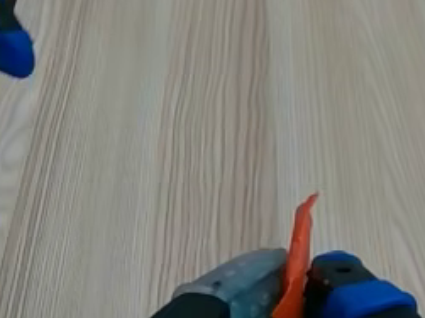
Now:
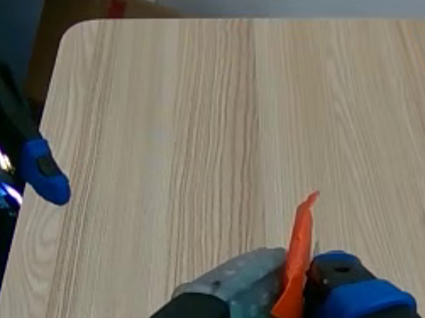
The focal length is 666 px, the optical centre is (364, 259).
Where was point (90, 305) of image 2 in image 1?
[60, 244]
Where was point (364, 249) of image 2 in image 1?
[394, 196]
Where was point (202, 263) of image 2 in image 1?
[199, 201]
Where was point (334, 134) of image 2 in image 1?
[357, 63]
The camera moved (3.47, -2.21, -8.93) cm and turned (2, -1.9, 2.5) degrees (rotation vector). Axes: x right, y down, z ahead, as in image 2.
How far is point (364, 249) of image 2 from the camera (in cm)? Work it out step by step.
Same point in image 1: (394, 196)
Lens distortion: small
Without the rotation = (394, 196) rotated by (-2, 1.9, -2.5) degrees = (414, 218)
Parallax in x = 414 - 364 = 50 px
Pixels from centre = 414 - 364 = 50 px
Depth = (focal length * move right - pixels from centre * move ahead) / parallax = (666 * 3.47 - 50 * (-8.93)) / 50 = (2311.02 - (-446.5)) / 50 = 2757.52 / 50 = 55.2 cm
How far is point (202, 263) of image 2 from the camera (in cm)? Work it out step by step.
Same point in image 1: (199, 201)
Lens distortion: small
Without the rotation = (199, 201) rotated by (-2, 1.9, -2.5) degrees = (221, 231)
Parallax in y = 231 - 263 = -32 px
Pixels from centre = 231 - 259 = -28 px
Depth = (focal length * move down - pixels from centre * move ahead) / parallax = (666 * (-2.21) - (-28) * (-8.93)) / (-32) = (-1471.86 - 250.04) / (-32) = -1721.9 / (-32) = 53.8 cm
